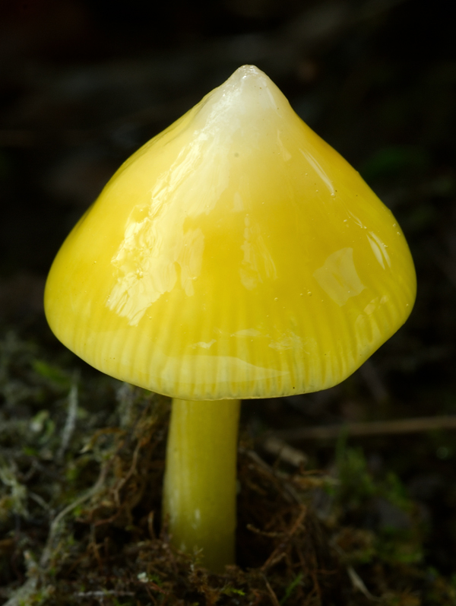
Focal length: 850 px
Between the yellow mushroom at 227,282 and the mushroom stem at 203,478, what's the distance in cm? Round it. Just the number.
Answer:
2
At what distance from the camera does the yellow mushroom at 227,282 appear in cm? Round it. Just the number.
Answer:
6
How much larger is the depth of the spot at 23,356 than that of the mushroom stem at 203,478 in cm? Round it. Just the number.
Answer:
3
